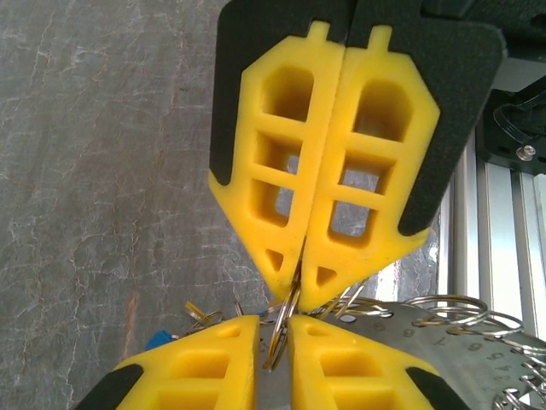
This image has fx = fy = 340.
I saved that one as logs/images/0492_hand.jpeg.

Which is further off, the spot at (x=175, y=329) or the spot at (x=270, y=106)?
spot at (x=175, y=329)
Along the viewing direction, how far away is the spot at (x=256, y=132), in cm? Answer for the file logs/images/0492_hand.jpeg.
7.4
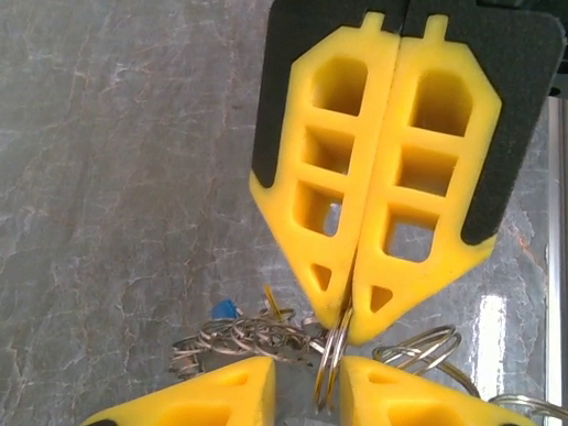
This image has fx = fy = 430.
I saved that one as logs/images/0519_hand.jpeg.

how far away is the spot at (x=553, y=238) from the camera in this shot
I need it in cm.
27.2
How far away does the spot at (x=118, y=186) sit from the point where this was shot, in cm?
29.3
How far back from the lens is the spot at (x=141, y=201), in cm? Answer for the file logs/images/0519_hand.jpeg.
28.7
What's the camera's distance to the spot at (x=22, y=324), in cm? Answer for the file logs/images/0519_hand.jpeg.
24.7
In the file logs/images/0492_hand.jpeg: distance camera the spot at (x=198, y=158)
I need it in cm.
26.0
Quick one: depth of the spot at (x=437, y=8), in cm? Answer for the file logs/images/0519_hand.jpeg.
7.3
